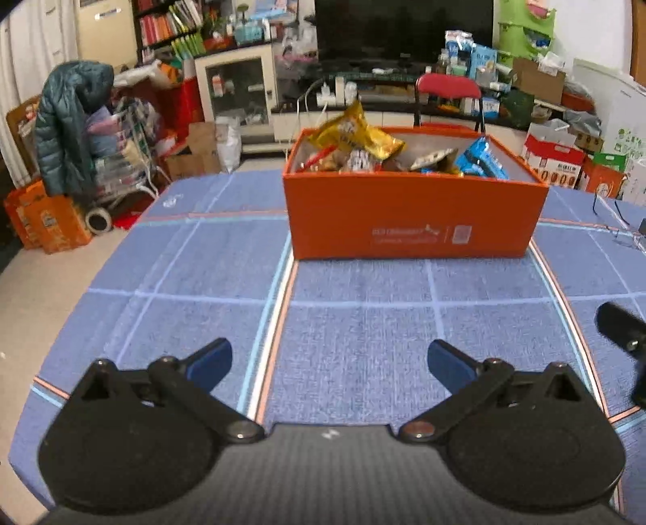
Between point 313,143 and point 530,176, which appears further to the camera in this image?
point 313,143

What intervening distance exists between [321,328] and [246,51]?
5.341 ft

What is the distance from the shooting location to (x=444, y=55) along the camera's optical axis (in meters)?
1.189

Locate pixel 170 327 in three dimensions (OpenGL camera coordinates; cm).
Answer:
(-16.8, -6.0, -27.4)

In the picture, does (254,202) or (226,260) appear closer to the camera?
(226,260)

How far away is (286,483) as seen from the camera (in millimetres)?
46

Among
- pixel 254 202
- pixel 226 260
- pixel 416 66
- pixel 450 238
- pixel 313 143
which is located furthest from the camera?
pixel 416 66

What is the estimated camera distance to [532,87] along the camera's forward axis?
3.787ft

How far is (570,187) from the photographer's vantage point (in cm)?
123.2

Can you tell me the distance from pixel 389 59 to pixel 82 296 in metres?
1.757

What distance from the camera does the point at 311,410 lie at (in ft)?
0.696

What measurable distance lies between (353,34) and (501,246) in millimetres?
1631

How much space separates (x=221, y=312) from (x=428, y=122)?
4.169 feet

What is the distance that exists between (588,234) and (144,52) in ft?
8.177

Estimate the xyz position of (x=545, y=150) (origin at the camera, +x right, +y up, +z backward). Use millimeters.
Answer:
(1045, 587, -1137)

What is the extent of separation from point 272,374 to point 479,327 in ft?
0.632

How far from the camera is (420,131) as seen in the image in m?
0.387

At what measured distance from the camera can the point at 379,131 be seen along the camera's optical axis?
0.382 meters

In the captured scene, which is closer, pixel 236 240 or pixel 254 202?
pixel 236 240

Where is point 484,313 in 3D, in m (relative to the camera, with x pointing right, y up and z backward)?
(0.149, -0.044, -0.270)

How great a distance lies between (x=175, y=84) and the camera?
1270 millimetres

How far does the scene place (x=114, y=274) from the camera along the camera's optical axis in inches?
13.35

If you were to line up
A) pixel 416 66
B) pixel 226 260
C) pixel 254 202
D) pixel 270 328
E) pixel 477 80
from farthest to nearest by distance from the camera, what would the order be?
pixel 416 66, pixel 477 80, pixel 254 202, pixel 226 260, pixel 270 328
